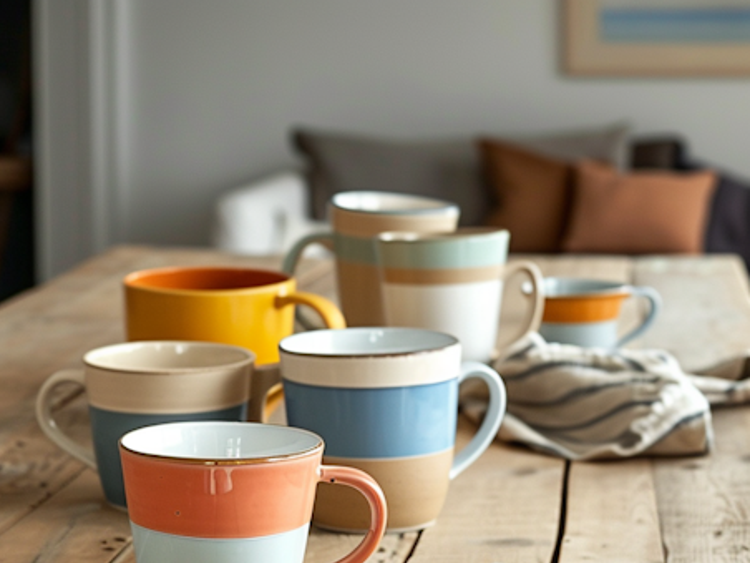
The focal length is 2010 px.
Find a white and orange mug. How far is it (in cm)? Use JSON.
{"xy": [231, 522], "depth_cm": 89.3}
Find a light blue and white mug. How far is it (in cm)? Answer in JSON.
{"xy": [385, 416], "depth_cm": 102.5}
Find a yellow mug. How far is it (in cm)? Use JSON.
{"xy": [219, 306], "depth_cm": 118.2}
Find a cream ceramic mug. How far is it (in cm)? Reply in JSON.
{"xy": [153, 396], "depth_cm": 104.9}
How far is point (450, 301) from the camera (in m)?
1.27
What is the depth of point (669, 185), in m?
3.48
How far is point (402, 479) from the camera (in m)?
1.04
